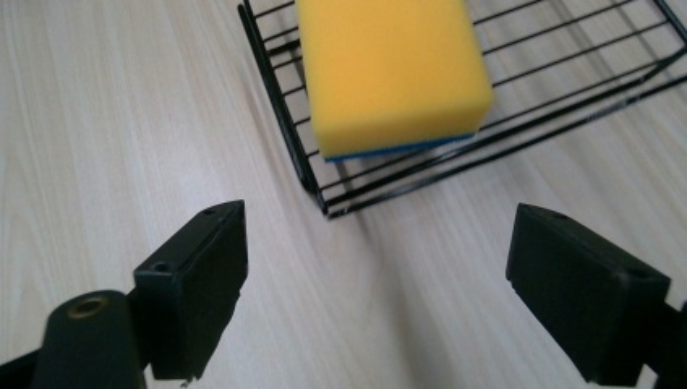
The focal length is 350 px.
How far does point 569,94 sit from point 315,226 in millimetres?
163

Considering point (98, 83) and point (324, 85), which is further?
point (98, 83)

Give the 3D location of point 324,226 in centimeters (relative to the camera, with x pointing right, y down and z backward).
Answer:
(-1.0, 1.7, -19.2)

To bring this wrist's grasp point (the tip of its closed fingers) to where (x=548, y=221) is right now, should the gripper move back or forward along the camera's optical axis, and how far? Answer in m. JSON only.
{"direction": "back", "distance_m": 0.033}

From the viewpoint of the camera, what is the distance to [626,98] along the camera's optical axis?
0.198 metres

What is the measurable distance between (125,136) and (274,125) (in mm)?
93

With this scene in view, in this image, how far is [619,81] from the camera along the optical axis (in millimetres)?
201

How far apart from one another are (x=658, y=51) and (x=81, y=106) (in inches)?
13.85

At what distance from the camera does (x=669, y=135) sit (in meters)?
0.190

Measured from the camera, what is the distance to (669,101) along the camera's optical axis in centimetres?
19.5

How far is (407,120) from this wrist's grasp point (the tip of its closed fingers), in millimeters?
45

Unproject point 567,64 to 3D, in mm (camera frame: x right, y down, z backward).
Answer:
(133, -77, -207)

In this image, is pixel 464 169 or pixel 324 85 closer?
pixel 324 85

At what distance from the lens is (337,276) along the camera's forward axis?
0.185 metres

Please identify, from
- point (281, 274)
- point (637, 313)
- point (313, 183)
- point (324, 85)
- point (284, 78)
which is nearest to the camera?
point (637, 313)

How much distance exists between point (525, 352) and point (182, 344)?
166mm

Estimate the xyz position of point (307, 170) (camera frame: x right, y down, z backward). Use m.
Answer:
(-0.016, -0.010, -0.159)

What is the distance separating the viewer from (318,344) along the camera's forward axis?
0.581ft

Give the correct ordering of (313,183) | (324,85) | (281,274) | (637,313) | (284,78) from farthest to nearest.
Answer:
(284,78), (281,274), (313,183), (324,85), (637,313)

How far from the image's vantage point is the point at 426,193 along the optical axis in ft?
0.633

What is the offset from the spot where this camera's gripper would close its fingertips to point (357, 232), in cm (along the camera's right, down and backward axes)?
(-0.1, 1.4, -7.8)

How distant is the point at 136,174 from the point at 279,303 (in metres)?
0.116

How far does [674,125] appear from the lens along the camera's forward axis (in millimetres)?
191

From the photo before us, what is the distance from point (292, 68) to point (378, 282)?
0.138 m

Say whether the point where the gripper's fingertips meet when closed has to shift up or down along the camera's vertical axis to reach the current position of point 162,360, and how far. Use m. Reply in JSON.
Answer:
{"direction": "down", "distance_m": 0.024}

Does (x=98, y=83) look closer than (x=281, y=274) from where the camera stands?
No

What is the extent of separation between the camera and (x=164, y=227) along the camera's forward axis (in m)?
0.198
